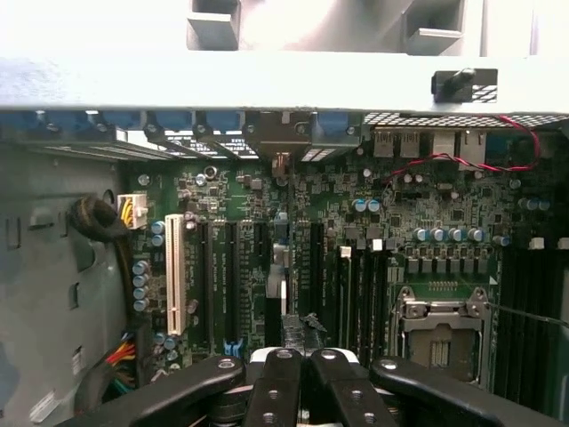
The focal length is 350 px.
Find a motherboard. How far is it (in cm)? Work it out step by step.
Pixel: (374, 245)
Edges: (135, 257), (502, 260)
Size in the image = √((502 − 135)² + (260 − 257)²) = 367 px
True size ≈ 27.3 cm
Distance = focal length × true size / size in the image = 350 × 27.3 / 367 = 26.0 cm
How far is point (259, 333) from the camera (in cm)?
26.3
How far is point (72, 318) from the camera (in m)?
0.20
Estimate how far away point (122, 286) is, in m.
0.26
